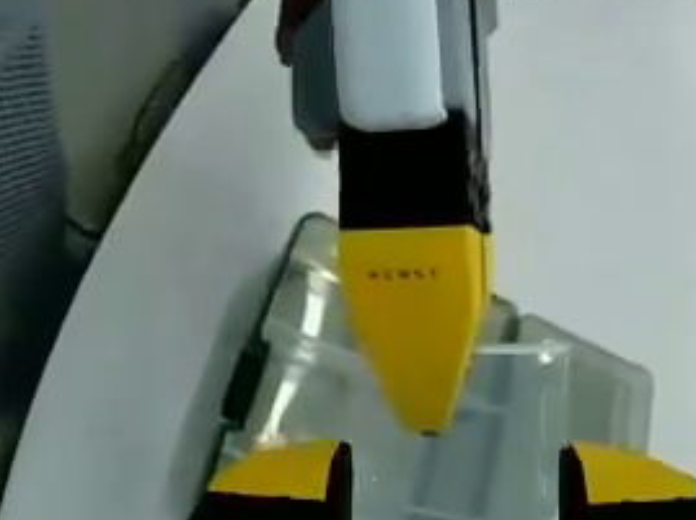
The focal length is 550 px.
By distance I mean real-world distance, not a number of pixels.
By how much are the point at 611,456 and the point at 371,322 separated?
0.186ft

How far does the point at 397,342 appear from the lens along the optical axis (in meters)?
0.115

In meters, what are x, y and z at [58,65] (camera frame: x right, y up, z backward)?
(-0.145, 0.087, -0.228)

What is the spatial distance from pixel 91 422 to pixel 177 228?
0.100 m

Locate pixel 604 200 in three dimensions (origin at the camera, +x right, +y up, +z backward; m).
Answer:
(0.189, 0.042, -0.372)

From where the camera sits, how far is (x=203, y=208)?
265mm

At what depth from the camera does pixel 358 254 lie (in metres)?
0.109

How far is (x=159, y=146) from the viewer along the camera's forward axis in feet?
0.871

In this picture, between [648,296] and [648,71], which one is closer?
[648,296]

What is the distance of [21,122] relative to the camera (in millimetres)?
224

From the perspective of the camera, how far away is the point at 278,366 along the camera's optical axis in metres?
0.215

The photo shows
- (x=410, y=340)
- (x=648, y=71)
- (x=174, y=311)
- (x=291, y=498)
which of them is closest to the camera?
(x=291, y=498)

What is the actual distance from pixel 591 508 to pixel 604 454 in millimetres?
24

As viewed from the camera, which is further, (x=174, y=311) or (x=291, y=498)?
(x=174, y=311)

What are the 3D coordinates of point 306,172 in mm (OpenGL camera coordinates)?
(-23, 47, -291)

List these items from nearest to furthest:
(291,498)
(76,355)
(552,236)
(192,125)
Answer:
(291,498)
(76,355)
(192,125)
(552,236)

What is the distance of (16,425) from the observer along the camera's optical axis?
0.214 m

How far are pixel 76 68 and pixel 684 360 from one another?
44.0cm

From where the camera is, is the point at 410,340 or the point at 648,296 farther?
the point at 648,296

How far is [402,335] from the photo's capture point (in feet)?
0.373

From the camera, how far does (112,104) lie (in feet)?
0.872

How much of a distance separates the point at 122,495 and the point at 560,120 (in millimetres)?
377

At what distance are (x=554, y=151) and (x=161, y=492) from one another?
332 mm
